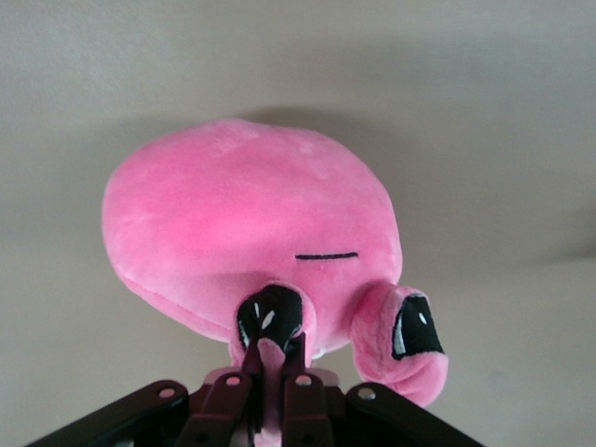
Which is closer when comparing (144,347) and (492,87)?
(492,87)

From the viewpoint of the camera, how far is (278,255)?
0.200 meters

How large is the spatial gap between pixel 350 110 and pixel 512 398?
0.471 metres

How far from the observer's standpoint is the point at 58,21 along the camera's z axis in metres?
0.289

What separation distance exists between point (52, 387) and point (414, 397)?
448 millimetres

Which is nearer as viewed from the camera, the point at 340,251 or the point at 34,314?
the point at 340,251

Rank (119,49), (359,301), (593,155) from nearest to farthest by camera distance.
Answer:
(359,301) → (119,49) → (593,155)

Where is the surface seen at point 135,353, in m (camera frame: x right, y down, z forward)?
(-0.184, 0.147, 0.427)

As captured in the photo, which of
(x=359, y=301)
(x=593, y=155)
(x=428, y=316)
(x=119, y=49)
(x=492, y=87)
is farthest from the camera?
(x=593, y=155)

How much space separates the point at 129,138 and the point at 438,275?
348 millimetres

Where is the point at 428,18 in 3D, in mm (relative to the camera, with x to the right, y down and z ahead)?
(109, -172, 314)

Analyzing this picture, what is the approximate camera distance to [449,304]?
0.443 meters

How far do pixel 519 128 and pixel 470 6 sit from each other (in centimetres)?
12.4

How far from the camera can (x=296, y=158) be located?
24.8cm

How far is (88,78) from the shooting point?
30.7cm

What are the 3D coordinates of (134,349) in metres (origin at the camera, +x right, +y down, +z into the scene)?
(-0.184, 0.142, 0.425)

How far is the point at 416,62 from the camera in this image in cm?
32.8

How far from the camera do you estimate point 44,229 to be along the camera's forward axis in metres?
0.356

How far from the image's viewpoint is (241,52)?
31.1 centimetres

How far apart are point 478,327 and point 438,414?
0.154 meters

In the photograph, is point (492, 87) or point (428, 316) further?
point (492, 87)

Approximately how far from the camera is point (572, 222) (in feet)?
1.355

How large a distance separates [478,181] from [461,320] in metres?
0.178
